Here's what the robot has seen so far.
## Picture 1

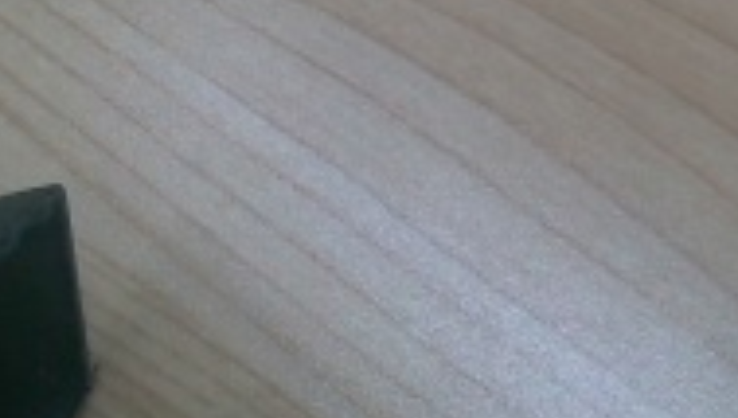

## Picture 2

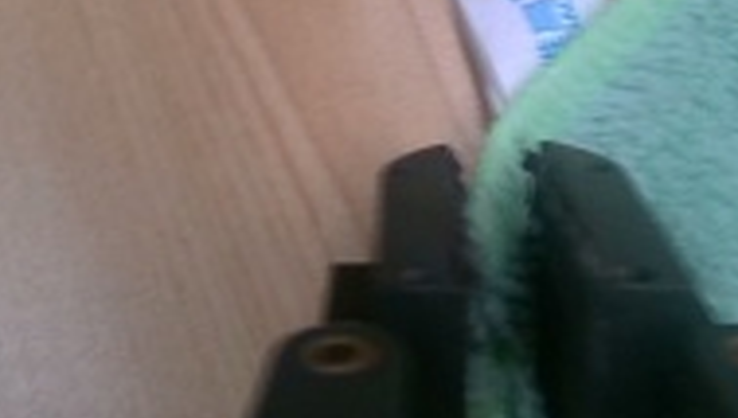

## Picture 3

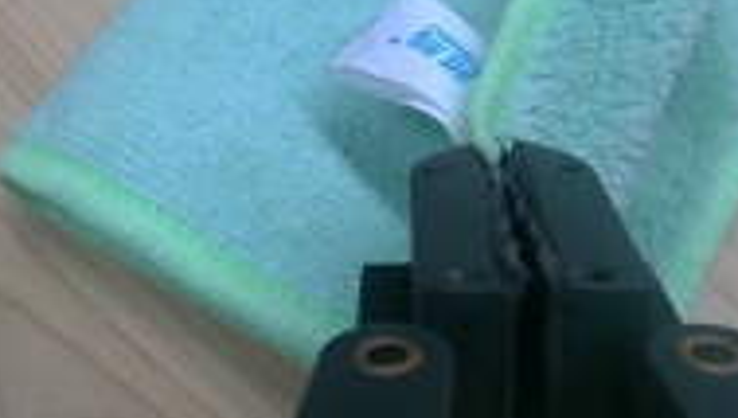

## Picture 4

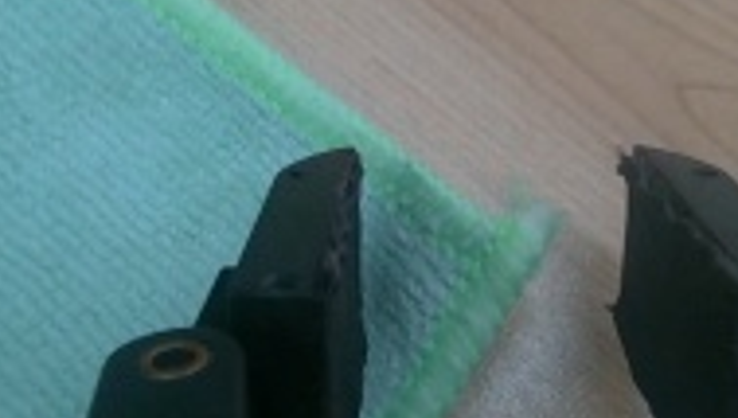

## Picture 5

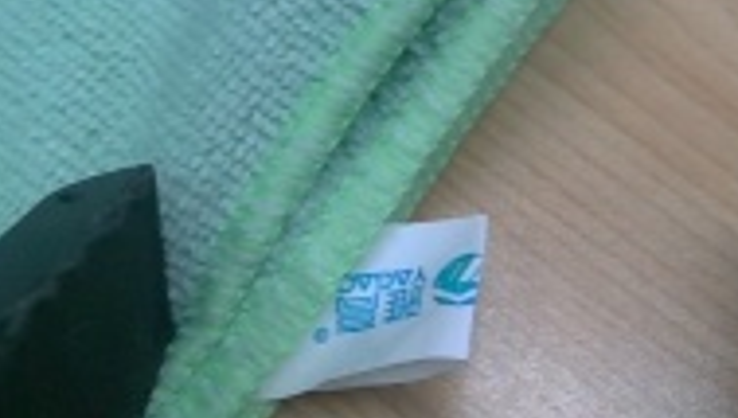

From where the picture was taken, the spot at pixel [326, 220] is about 10.3 centimetres away.
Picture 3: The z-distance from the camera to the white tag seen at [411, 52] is 14.1 centimetres.
